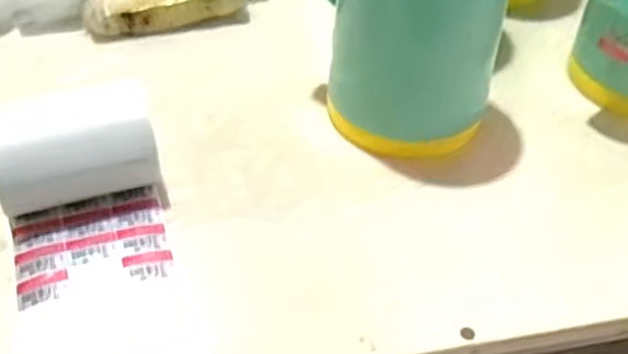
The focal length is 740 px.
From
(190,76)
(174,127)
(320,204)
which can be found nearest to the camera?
(320,204)

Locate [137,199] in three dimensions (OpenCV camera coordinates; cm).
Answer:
(-13.2, 1.7, 55.3)

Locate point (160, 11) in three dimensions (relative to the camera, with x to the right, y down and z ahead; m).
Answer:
(-0.149, -0.160, 0.712)

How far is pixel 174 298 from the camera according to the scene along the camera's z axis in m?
0.49

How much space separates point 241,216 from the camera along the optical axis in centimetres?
54.8

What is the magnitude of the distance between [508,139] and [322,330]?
248mm

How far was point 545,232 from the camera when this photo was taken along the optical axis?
56.7 cm

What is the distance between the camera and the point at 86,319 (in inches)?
18.75

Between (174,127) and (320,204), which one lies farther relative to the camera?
(174,127)

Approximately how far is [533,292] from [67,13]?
516 millimetres

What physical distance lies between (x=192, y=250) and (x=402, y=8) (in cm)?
24.1

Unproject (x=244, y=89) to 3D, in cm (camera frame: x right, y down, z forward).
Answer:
(-6.3, -8.0, 67.0)

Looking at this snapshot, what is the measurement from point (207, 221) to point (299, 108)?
15.1 cm

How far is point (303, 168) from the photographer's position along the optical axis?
0.58 m

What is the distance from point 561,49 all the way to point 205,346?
0.45 m

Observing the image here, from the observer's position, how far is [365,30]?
0.58m

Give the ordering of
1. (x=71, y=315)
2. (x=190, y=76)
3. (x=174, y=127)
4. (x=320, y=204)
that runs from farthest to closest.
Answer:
(x=190, y=76), (x=174, y=127), (x=320, y=204), (x=71, y=315)

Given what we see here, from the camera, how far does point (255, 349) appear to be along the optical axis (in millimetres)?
467

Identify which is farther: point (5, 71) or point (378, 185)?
point (5, 71)

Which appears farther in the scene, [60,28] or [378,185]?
[60,28]

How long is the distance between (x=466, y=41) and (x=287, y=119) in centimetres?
16.0

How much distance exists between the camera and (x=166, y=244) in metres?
0.52

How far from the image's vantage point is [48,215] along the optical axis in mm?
541
